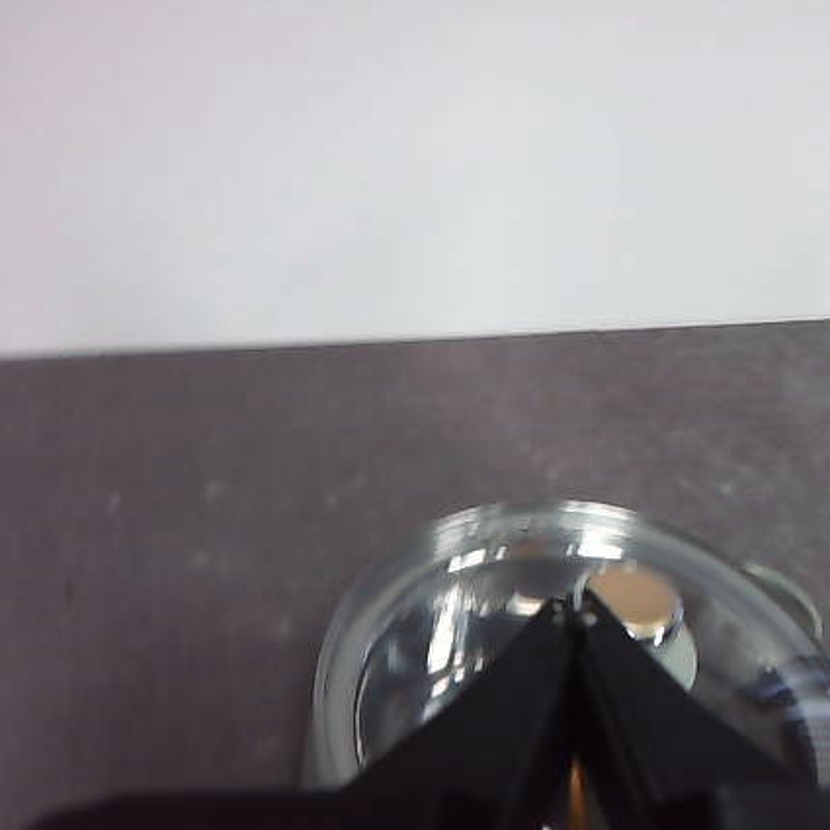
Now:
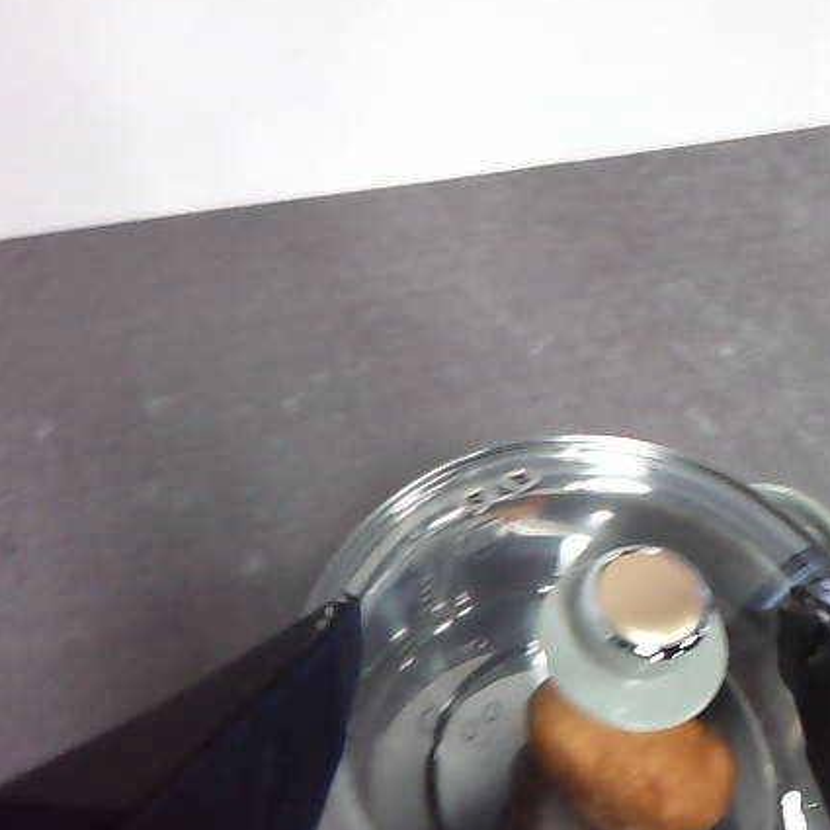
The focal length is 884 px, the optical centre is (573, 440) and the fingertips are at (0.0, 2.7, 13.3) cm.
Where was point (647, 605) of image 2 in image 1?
[632, 605]
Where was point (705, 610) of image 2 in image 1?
[682, 617]
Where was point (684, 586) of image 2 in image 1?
[664, 596]
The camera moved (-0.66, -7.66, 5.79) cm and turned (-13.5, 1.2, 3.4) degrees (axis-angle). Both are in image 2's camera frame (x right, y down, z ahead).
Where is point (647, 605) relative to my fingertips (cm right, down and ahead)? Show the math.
Same point in image 1: (632, 605)
Lens distortion: small
Corrected for the turn = (632, 605) rotated by (13.5, -1.2, -3.4) degrees = (616, 392)
Disparity in y = 392 - 605 = -213 px
Pixels from centre = 392 - 440 = -48 px
Depth = (focal length * move down - pixels from centre * move ahead) / disparity = (884 * (-7.66) - (-48) * 5.79) / (-213) = (-6771.44 - (-277.92)) / (-213) = -6493.52 / (-213) = 30.5 cm
Right of the camera = (x - centre x) * depth / focal length = (647 - 573) * 30.5 / 884 = 2.6 cm
Down from the camera = (y - centre y) * depth / focal length = (605 - 440) * 30.5 / 884 = 5.7 cm
Offset = (right, down, depth) - fingertips = (2.6, 5.7, 30.5) - (0.0, 2.7, 13.3) = (2.6, 3.0, 17.2) cm
Between the fingers? no
